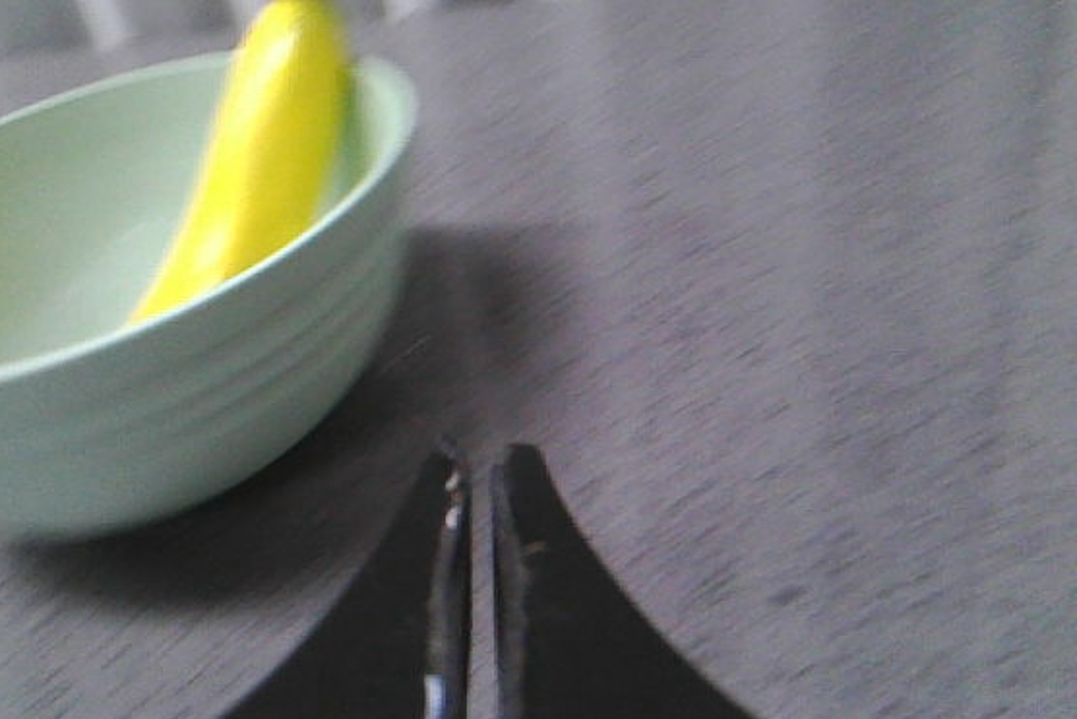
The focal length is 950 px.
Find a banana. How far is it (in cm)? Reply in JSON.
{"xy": [270, 154], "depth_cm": 33.0}
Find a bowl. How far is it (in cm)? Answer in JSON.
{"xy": [2, 396], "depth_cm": 21.7}
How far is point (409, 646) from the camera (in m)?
0.073
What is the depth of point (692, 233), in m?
0.385
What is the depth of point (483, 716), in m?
0.099
